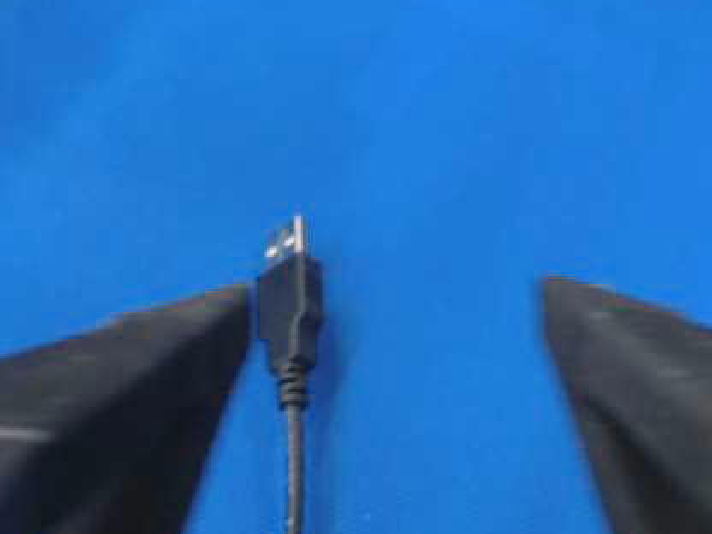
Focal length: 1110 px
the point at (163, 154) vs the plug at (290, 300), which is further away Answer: the point at (163, 154)
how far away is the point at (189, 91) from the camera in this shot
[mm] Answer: about 304 millimeters
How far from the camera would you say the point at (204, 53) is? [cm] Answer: about 31.3 centimeters
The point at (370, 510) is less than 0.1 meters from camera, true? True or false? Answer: false
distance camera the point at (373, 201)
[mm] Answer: about 290 millimeters
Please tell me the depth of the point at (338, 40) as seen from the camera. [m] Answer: about 0.322 meters
